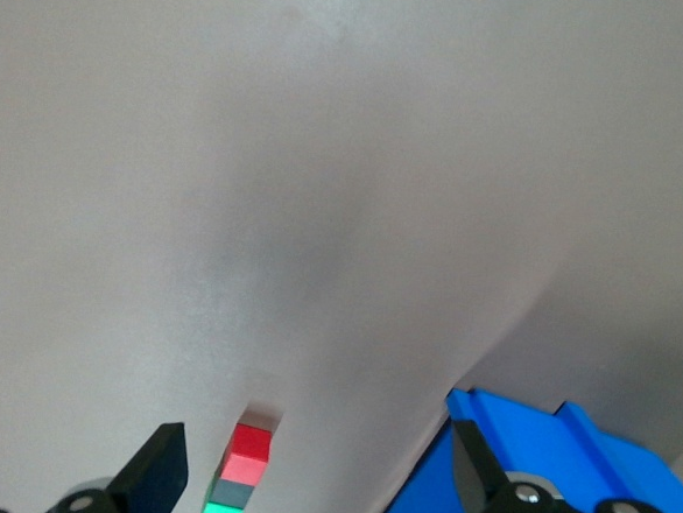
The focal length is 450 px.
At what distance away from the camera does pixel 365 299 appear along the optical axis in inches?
14.99

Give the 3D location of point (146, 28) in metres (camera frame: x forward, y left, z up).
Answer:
(0.292, 0.125, 0.146)

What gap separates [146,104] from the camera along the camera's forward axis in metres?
0.310

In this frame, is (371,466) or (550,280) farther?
(371,466)

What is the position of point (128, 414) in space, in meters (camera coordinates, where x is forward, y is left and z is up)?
(0.418, 0.198, -0.147)

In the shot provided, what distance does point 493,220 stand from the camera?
1.174 ft

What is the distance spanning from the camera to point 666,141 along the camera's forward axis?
33.9 centimetres

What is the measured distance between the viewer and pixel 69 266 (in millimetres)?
355

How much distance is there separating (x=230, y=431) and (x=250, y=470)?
0.145 feet

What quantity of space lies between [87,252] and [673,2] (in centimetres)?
45.5

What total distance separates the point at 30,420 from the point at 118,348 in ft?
0.400

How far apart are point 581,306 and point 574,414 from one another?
11.3 cm

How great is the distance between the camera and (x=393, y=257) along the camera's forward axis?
14.42 inches

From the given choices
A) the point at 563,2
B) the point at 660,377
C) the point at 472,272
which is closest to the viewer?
the point at 563,2

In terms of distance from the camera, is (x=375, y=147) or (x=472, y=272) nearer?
(x=375, y=147)

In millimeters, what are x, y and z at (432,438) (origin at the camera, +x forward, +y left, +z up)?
(452, -93, -185)

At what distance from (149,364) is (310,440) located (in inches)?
6.69

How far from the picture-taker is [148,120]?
1.032 ft

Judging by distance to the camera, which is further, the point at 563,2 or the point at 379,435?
the point at 379,435

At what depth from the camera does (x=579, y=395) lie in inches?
17.26

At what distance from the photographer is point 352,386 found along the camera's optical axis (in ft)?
1.372

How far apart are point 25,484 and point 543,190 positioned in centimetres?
55.8

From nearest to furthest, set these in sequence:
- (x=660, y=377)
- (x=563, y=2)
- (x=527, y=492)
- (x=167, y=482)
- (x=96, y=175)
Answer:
(x=527, y=492) → (x=167, y=482) → (x=563, y=2) → (x=96, y=175) → (x=660, y=377)
